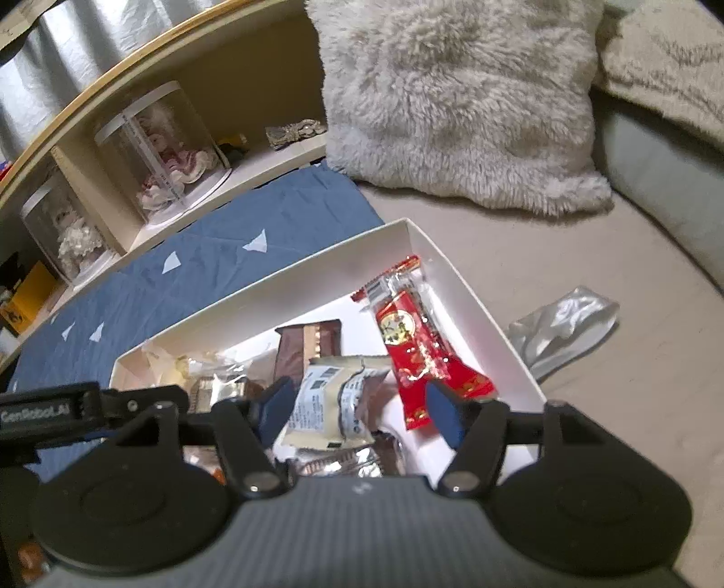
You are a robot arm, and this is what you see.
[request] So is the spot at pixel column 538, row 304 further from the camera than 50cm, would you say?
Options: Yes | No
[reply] No
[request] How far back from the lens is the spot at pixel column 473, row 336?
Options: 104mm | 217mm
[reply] 217mm
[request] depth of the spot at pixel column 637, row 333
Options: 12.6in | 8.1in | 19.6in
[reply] 8.1in
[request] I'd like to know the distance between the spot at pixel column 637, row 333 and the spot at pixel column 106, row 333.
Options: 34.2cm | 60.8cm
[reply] 60.8cm
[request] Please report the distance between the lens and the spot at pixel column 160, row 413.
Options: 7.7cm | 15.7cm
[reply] 7.7cm
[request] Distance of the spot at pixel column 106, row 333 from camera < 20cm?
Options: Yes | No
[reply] No
